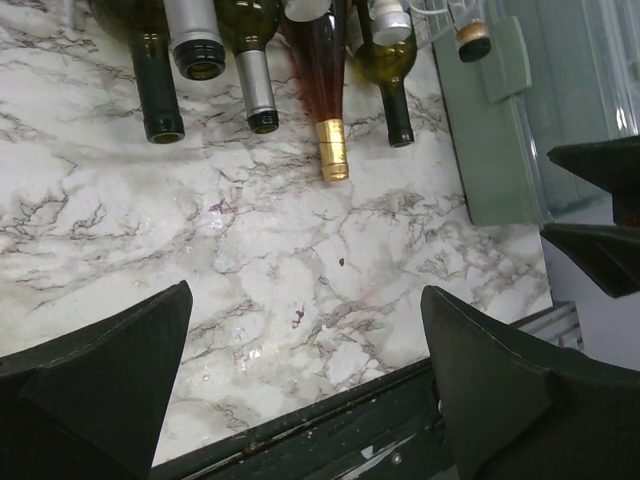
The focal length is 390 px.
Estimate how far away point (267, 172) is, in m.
0.407
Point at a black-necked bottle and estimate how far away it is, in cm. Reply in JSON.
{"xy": [136, 22], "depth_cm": 29.1}
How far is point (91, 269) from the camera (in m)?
0.308
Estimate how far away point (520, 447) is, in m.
0.076
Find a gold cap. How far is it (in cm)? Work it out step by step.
Location: (330, 130)
Opposite edges: (328, 120), (337, 180)
Span in the image = √((337 − 328)² + (180 − 120)²) = 61 px
Actual span ≈ 6.3 cm
Distance from the camera = focal length × actual span / span in the image = 390 × 6.3 / 61 = 40.3 cm
